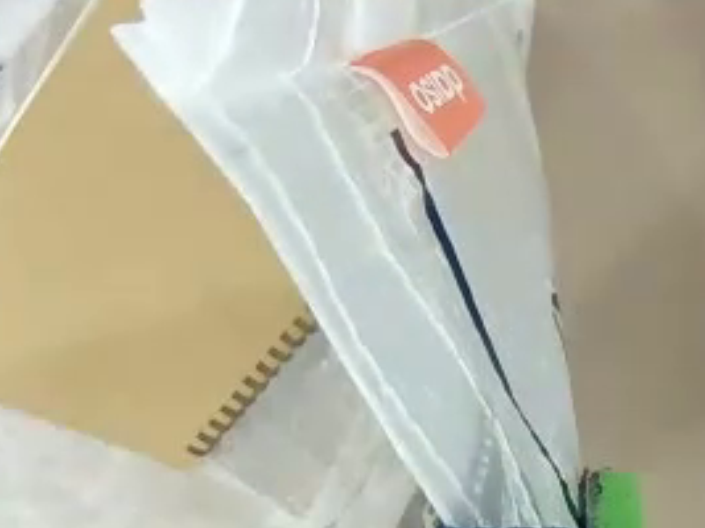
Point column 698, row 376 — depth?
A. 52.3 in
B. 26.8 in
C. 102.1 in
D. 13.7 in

D. 13.7 in

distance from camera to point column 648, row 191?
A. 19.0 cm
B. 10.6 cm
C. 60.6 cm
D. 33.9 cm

D. 33.9 cm

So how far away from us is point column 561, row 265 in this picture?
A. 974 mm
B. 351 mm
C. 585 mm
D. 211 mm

B. 351 mm

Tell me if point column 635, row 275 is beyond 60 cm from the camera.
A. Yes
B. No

B. No

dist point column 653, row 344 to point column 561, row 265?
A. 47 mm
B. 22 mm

A. 47 mm

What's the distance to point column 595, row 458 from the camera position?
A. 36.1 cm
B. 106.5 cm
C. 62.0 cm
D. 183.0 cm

A. 36.1 cm

